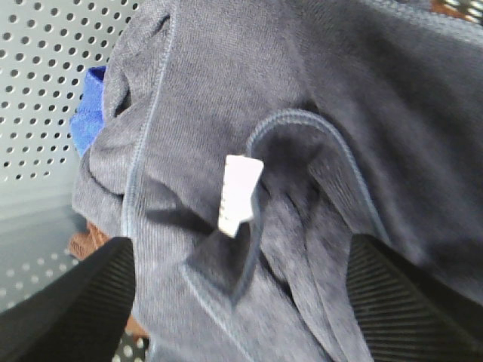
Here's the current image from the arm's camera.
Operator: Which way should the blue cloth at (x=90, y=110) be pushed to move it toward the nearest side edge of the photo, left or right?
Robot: left
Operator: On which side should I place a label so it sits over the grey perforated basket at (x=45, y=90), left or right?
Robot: left
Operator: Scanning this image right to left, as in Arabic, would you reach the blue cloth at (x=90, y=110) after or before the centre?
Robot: after
